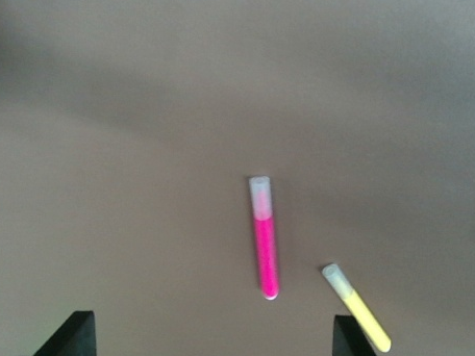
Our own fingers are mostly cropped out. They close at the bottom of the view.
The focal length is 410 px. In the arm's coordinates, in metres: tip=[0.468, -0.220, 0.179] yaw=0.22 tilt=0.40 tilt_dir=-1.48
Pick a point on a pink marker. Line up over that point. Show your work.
Pink marker: pixel (260, 186)
Spot straight below the gripper: (237, 158)
Error right in the image ≈ 0.019 m
Error up in the image ≈ -0.023 m
Image right, in the arm's axes = (cos(yaw), sin(yaw)) = (cos(0.22), sin(0.22)) = (0.976, 0.218)
Image up, in the arm's axes = (-sin(yaw), cos(yaw)) = (-0.218, 0.976)
Move = error right × image right + error up × image up = 0.019 × (0.976, 0.218) + (-0.023) × (-0.218, 0.976) = (0.024, -0.018) m
New position = tip + move = (0.468, -0.220) + (0.024, -0.018) = (0.492, -0.238) m
Distance to move = √(0.024² + (-0.018)²) = 0.030 m
Lined up already (within 0.02 m)? 0.030 ≥ 0.02, so no
